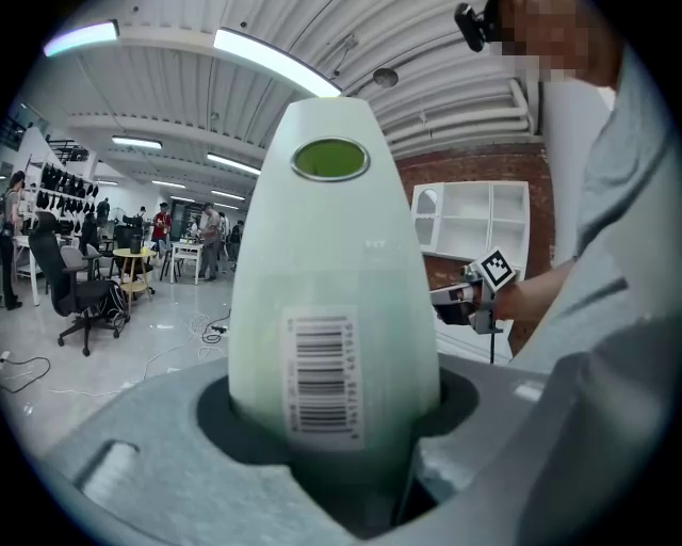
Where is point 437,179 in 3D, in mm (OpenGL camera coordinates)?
(1086, 1038, -1545)

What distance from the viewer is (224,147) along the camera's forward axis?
8.019 feet

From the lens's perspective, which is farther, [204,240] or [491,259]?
[204,240]

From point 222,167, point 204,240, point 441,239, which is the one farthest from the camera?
point 222,167

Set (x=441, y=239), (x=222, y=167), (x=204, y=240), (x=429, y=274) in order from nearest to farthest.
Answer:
(x=441, y=239) → (x=429, y=274) → (x=204, y=240) → (x=222, y=167)

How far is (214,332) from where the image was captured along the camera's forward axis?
1.470 metres

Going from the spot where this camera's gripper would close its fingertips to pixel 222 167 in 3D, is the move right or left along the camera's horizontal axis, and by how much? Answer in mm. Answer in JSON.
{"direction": "left", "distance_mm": 3410}

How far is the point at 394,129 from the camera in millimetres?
1471

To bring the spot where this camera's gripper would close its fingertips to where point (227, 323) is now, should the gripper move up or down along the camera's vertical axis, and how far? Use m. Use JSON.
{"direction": "down", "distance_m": 0.626}

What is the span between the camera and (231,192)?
183.85 inches

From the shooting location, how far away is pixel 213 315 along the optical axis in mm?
1806

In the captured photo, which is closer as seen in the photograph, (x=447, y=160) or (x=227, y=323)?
(x=447, y=160)

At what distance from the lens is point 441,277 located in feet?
4.886

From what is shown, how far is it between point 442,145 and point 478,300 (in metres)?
2.061

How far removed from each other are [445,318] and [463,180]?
179.7 cm

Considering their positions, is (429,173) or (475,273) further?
(429,173)

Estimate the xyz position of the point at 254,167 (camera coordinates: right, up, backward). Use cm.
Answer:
(-184.2, 213.0, -277.0)

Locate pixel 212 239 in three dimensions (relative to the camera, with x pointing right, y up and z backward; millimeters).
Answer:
(-2816, 666, -2897)

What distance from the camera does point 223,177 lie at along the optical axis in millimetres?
3908

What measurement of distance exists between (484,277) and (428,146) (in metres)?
2.062

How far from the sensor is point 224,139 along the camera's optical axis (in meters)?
2.080

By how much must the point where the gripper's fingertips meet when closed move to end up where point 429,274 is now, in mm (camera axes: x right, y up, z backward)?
(920, 5, -1476)

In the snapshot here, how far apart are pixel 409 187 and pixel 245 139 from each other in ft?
10.002

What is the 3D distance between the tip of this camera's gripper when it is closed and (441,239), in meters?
1.516

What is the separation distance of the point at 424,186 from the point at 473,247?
2.446 feet

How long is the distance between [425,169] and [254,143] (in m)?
3.078

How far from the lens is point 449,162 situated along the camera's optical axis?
56.25 inches
